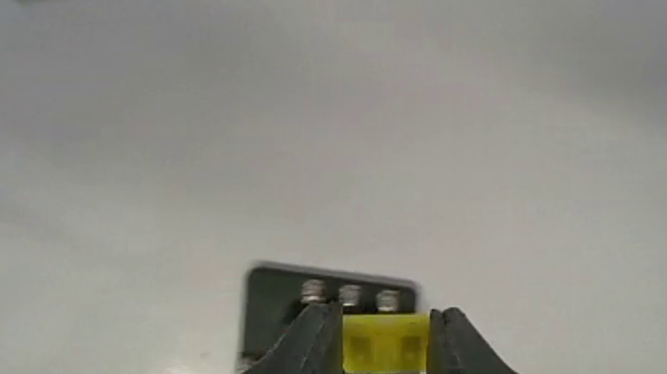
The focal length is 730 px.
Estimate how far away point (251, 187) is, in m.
0.30
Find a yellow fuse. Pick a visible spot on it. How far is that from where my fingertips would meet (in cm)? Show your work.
Where the fingertips would meet: at (370, 322), depth ≈ 14.9 cm
Yellow fuse: at (390, 341), depth ≈ 14.3 cm
Forward = object depth - fingertip depth = 14.3 - 14.9 = -0.6 cm
Right of the fingertips ≈ 0.4 cm
Down from the fingertips ≈ 0.3 cm
Straight-line distance = sqrt(forward^2 + right^2 + down^2) = sqrt((-0.6)^2 + 0.4^2 + 0.3^2) = 0.8 cm
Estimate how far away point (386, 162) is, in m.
0.28
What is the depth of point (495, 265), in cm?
27.6
